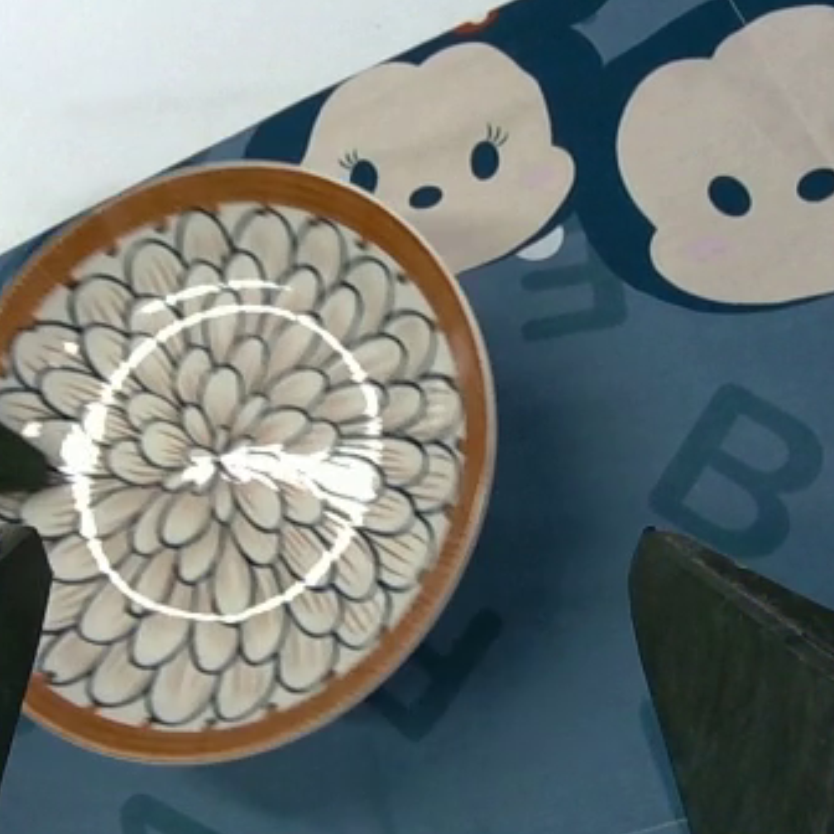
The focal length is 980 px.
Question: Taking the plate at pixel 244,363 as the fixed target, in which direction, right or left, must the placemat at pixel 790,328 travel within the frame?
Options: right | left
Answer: left

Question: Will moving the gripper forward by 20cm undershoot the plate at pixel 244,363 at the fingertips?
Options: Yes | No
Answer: No

